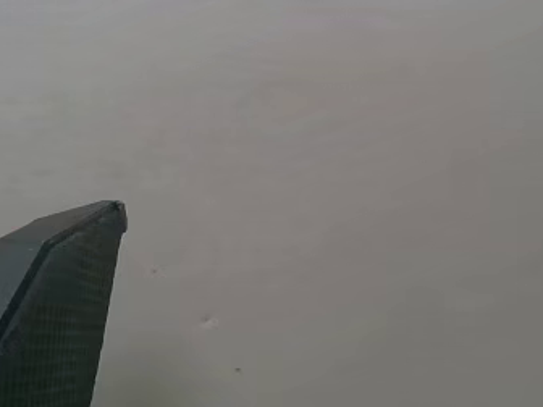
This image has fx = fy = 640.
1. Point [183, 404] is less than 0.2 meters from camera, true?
Yes
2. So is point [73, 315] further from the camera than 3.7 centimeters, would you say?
Yes
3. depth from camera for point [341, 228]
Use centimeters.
13.3 centimeters
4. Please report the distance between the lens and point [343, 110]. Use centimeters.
15.0 centimeters
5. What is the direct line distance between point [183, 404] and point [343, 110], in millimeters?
78 millimeters
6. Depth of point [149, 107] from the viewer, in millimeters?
145 millimeters
